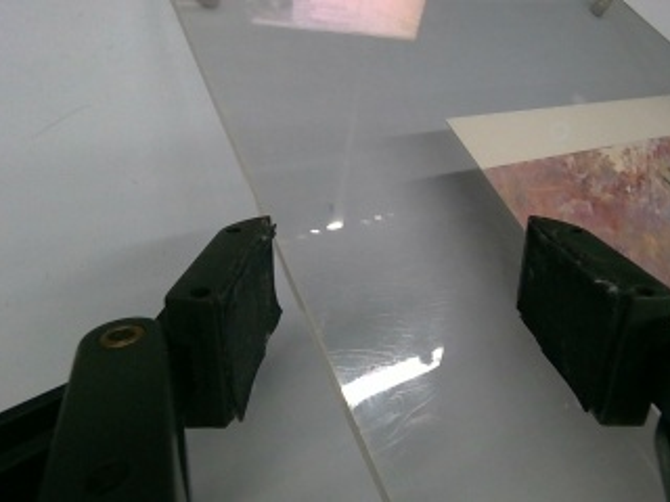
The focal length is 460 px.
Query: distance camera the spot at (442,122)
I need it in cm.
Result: 17.8cm
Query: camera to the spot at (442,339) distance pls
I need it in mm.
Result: 138mm
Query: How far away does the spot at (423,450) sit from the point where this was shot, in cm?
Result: 12.2cm
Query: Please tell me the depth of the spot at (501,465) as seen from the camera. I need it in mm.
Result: 125mm
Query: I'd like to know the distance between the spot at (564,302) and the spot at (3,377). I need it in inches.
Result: 4.7in
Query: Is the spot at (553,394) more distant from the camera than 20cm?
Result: no
